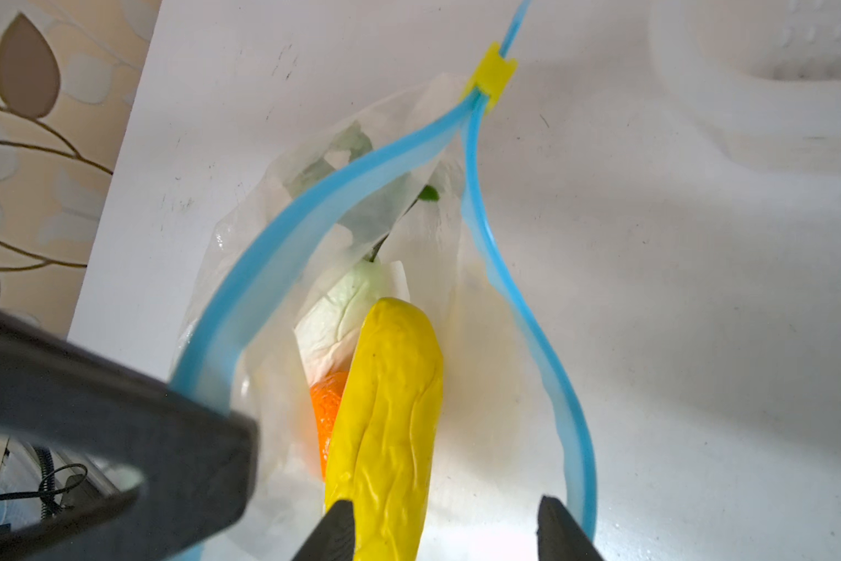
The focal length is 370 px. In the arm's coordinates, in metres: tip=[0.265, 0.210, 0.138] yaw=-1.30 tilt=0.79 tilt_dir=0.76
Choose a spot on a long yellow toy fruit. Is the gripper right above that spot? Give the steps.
Long yellow toy fruit: at (378, 468)
Spot straight below the gripper: (540, 450)
Offset right in the image ≈ -0.054 m
Offset up in the image ≈ 0.000 m
Image right, in the arm's axes = (cos(yaw), sin(yaw)) = (cos(-1.30), sin(-1.30)) = (0.267, -0.964)
Image up, in the arm's axes = (-sin(yaw), cos(yaw)) = (0.964, 0.267)
Move = offset right × image right + offset up × image up = -0.054 × (0.267, -0.964) + 0.000 × (0.964, 0.267) = (-0.014, 0.052) m
Target = tip + move = (0.265, 0.210) + (-0.014, 0.052) = (0.251, 0.262) m
Distance to move = √((-0.014)² + 0.052²) = 0.054 m
Lined up (within 0.02 m)? 0.054 ≥ 0.02, so no
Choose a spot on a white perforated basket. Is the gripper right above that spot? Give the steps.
White perforated basket: at (804, 64)
Spot straight below the gripper: (540, 450)
Offset right in the image ≈ 0.138 m
Offset up in the image ≈ 0.173 m
Image right, in the arm's axes = (cos(yaw), sin(yaw)) = (cos(-1.30), sin(-1.30)) = (0.267, -0.964)
Image up, in the arm's axes = (-sin(yaw), cos(yaw)) = (0.964, 0.267)
Move = offset right × image right + offset up × image up = 0.138 × (0.267, -0.964) + 0.173 × (0.964, 0.267) = (0.204, -0.087) m
Target = tip + move = (0.265, 0.210) + (0.204, -0.087) = (0.469, 0.123) m
Distance to move = √(0.204² + (-0.087)²) = 0.222 m
Lined up (within 0.02 m)? 0.222 ≥ 0.02, so no
